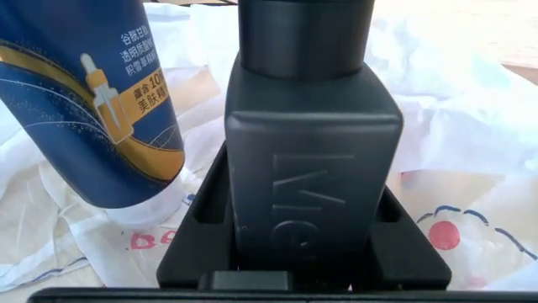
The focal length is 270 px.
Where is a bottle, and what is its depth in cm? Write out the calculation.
Location: (314, 122)
Edge pixels: (226, 134), (400, 134)
Size in pixels = 400 − 226 = 174 px
Actual size ≈ 3.4 cm
Distance from the camera = focal length × actual size ÷ size in pixels = 270 × 3.4 ÷ 174 = 5.3 cm
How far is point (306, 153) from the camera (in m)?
0.056
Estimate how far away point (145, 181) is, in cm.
12.8
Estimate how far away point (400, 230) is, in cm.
7.7
